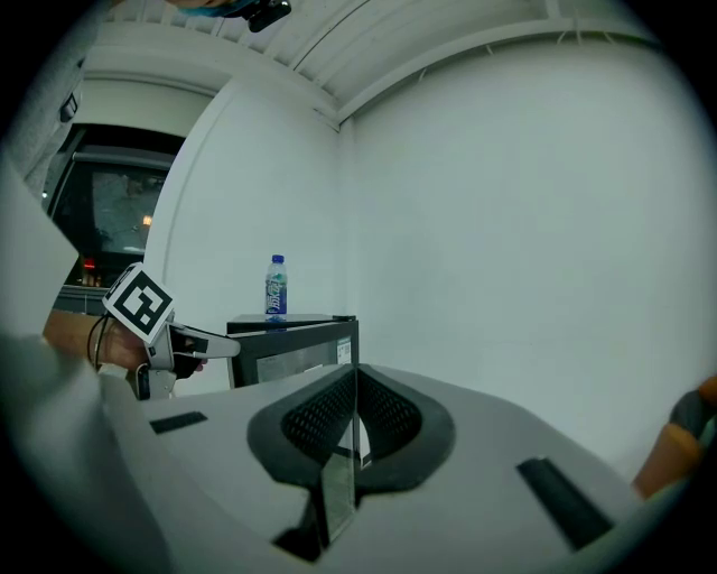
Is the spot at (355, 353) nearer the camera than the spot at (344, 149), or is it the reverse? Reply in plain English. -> The closer one is the spot at (355, 353).
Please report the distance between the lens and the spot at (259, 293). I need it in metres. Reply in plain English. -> I'd say 0.750 m.
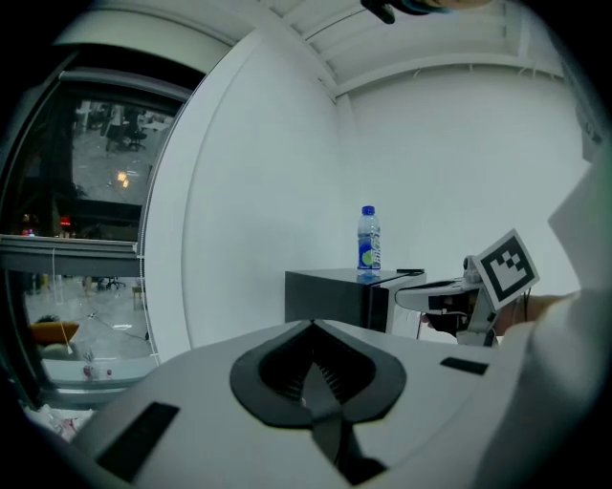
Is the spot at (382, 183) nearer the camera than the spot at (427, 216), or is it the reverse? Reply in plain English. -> The closer one is the spot at (427, 216).
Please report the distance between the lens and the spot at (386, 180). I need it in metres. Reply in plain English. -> I'd say 0.877 m.
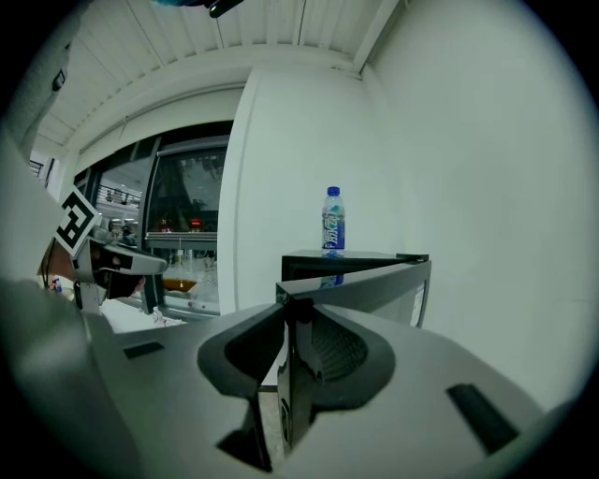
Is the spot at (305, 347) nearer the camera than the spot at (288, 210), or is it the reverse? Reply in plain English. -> The closer one is the spot at (305, 347).
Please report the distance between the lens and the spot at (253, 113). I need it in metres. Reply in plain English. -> I'd say 0.739 m.
